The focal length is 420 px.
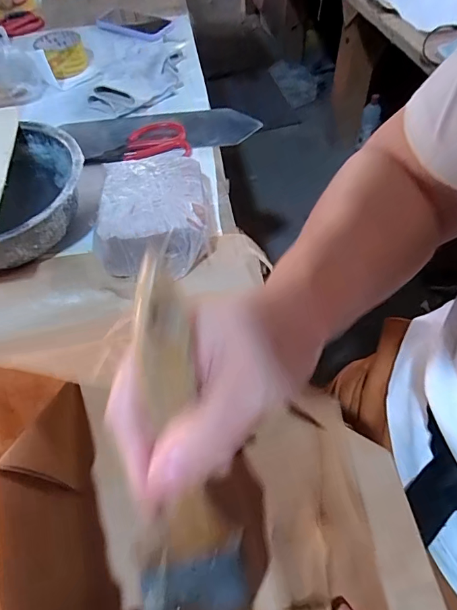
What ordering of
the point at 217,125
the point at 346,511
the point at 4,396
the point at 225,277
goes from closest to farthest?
1. the point at 346,511
2. the point at 4,396
3. the point at 225,277
4. the point at 217,125

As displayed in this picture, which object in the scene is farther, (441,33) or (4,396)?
(441,33)

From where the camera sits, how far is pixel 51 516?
0.724 feet

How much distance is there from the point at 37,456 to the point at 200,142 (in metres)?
0.513

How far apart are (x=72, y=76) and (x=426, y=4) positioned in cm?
121.2

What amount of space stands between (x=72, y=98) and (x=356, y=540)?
791mm

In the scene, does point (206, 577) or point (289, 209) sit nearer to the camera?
point (206, 577)

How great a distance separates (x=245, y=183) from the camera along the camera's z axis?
1.674 meters

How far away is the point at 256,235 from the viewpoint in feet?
5.370

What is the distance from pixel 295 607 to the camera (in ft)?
0.668

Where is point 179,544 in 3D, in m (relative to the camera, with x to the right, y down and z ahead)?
(-0.020, 0.095, 0.164)

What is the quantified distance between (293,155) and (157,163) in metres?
1.363

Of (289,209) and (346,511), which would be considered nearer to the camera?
(346,511)

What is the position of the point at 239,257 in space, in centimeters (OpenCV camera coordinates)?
(1.1, -5.3, 46.9)

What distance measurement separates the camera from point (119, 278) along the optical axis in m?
0.456

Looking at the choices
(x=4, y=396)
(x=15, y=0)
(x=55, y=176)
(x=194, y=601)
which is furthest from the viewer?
(x=15, y=0)

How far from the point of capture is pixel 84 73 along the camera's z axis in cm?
75.7

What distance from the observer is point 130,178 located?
18.80 inches

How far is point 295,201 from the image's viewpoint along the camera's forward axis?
1698mm

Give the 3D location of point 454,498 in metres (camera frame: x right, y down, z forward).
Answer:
(0.149, 0.129, 0.293)

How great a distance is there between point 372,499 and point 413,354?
0.173 metres

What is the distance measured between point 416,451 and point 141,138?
527 mm

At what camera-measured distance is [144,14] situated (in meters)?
0.956
